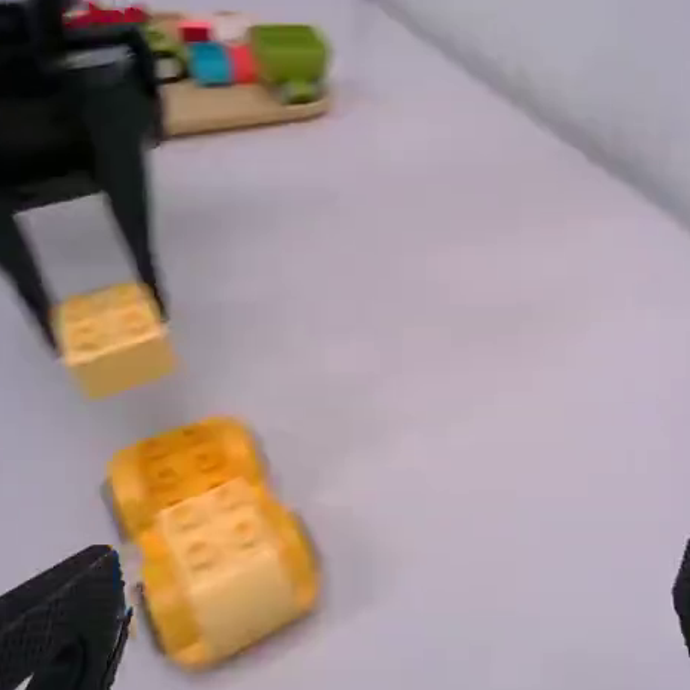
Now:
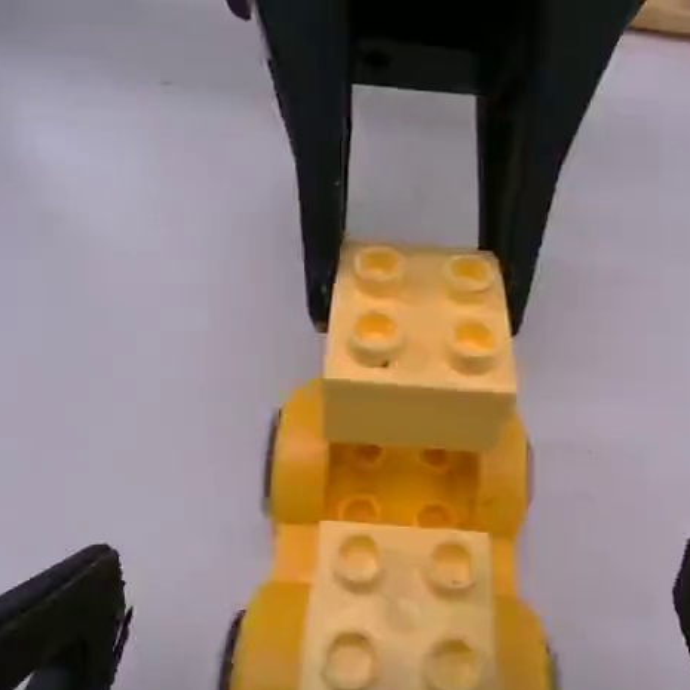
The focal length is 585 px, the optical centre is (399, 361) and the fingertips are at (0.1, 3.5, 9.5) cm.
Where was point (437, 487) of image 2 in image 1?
[210, 476]
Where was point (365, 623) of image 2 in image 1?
[198, 538]
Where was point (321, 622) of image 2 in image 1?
[177, 548]
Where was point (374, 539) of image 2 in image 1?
[186, 506]
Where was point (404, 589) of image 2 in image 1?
[210, 517]
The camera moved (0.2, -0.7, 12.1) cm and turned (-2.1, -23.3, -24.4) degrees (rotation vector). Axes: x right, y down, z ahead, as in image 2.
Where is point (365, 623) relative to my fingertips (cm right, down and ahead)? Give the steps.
Same point in image 1: (198, 538)
Lens distortion: small
With the camera's turn undone = (198, 538) rotated by (2.1, 23.3, 24.4) degrees = (391, 461)
Disparity in y = 461 - 623 = -162 px
Pixels from centre = 461 - 361 = 100 px
Depth = (focal length * move down - pixels from centre * move ahead) / disparity = (585 * (-0.7) - 100 * 12.1) / (-162) = (-409.5 - 1210) / (-162) = -1619.5 / (-162) = 10.0 cm
Right of the camera = (x - centre x) * depth / focal length = (365 - 399) * 10.0 / 585 = -0.6 cm
Down from the camera = (y - centre y) * depth / focal length = (623 - 361) * 10.0 / 585 = 4.5 cm
From the fingertips = (right, down, depth) - fingertips = (-0.6, 4.5, 10.0) - (0.1, 3.5, 9.5) = (-0.7, 1.0, 0.5) cm
Would closing now pinch that exact spot? maybe
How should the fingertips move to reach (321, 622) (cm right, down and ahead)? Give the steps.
Same point in image 1: (177, 548)
Lens distortion: small
With the camera's turn undone = (177, 548) rotated by (2.1, 23.3, 24.4) degrees = (372, 460)
Disparity in y = 460 - 622 = -162 px
Pixels from centre = 460 - 361 = 99 px
Depth = (focal length * move down - pixels from centre * move ahead) / disparity = (585 * (-0.7) - 99 * 12.1) / (-162) = (-409.5 - 1197.9) / (-162) = -1607.4 / (-162) = 9.9 cm
Right of the camera = (x - centre x) * depth / focal length = (321 - 399) * 9.9 / 585 = -1.3 cm
Down from the camera = (y - centre y) * depth / focal length = (622 - 361) * 9.9 / 585 = 4.4 cm
From the fingertips = (right, down, depth) - fingertips = (-1.3, 4.4, 9.9) - (0.1, 3.5, 9.5) = (-1.4, 0.9, 0.4) cm
Would closing now pinch that exact spot? maybe
